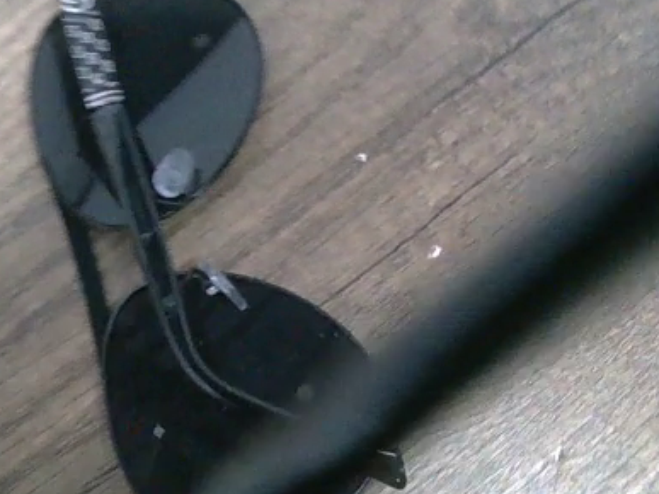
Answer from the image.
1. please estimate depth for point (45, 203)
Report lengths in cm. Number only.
15.2
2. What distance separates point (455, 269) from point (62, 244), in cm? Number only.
8.9
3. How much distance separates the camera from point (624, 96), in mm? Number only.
163
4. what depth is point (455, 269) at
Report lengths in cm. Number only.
15.0
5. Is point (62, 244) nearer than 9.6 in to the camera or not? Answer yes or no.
Yes.
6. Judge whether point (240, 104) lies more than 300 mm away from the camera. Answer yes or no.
No.
